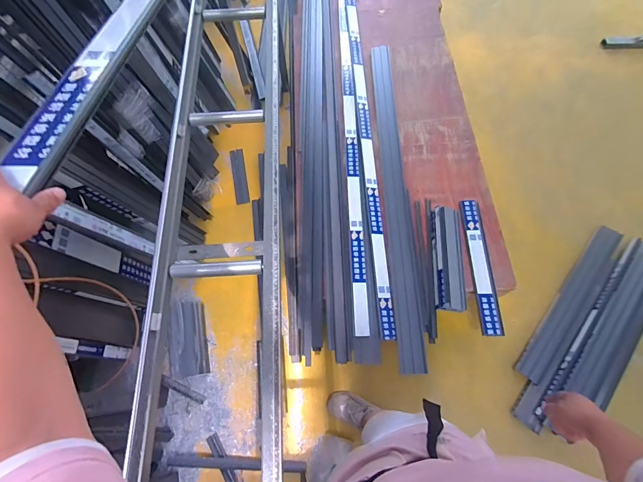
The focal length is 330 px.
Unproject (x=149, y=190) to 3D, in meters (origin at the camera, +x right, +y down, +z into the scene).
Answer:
(-0.761, -0.225, 1.460)

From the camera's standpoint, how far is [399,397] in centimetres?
137.7

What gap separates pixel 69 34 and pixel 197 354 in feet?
4.017

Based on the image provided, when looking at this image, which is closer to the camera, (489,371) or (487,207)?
(489,371)

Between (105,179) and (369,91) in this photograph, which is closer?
(105,179)

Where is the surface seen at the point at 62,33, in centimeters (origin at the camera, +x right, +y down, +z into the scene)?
(-79.1, -63.3, 100.8)

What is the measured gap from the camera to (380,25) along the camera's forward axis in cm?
211.2

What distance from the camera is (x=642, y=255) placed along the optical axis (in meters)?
1.552

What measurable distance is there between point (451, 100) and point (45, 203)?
72.89 inches

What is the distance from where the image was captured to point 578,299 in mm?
1513

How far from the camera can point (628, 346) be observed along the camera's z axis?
144.9 centimetres

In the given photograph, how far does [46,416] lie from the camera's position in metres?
0.255

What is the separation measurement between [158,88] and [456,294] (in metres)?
1.544

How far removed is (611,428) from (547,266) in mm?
1284

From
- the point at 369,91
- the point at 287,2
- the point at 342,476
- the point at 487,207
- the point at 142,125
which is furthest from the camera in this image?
the point at 287,2

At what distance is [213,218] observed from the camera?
1.737 meters

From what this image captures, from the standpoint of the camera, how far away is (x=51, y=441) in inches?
9.52

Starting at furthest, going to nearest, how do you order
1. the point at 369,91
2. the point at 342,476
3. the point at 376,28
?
the point at 376,28 → the point at 369,91 → the point at 342,476

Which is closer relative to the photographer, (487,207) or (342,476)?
(342,476)

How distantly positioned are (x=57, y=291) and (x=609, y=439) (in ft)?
4.710

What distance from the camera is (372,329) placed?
1.307m

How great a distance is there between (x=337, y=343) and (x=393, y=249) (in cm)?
46.4

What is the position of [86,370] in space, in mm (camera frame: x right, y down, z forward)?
(-912, 503, 1284)
